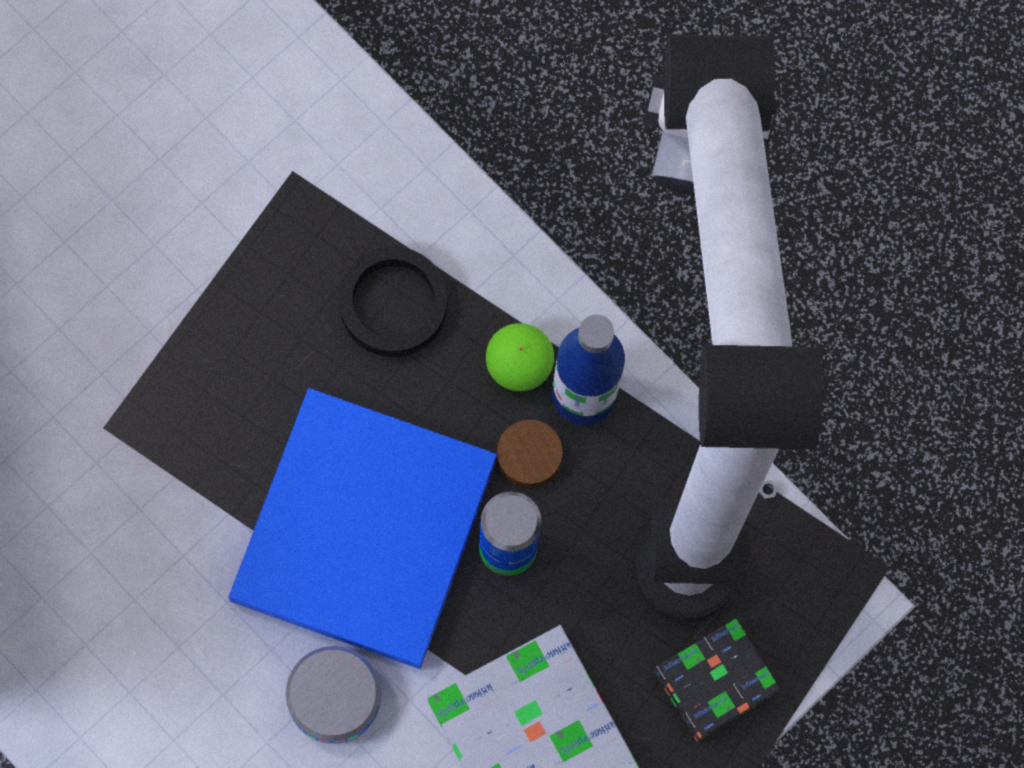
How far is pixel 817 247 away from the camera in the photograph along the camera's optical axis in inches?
140.89

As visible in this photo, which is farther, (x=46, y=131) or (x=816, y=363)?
(x=46, y=131)

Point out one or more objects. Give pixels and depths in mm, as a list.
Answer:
- bottle [588,372]: 2514 mm

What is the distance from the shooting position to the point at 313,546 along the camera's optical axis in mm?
2612

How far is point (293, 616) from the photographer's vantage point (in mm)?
2597

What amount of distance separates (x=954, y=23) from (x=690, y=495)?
5.054ft

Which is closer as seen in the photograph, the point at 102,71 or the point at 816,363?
the point at 816,363

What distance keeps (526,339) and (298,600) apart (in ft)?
1.037

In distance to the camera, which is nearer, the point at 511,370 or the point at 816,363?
the point at 816,363

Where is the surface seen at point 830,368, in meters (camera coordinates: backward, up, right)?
(-3.542, 0.019, 0.393)

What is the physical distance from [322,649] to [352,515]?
0.127m

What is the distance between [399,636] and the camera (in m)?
2.594

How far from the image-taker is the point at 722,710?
101.63 inches

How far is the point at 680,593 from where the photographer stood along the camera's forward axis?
2.601m

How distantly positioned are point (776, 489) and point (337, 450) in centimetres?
40.7

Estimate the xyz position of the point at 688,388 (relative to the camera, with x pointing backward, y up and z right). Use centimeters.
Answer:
(-268.4, -0.4, 16.5)

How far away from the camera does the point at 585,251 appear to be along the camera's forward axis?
11.715 ft

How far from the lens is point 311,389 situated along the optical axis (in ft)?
8.684
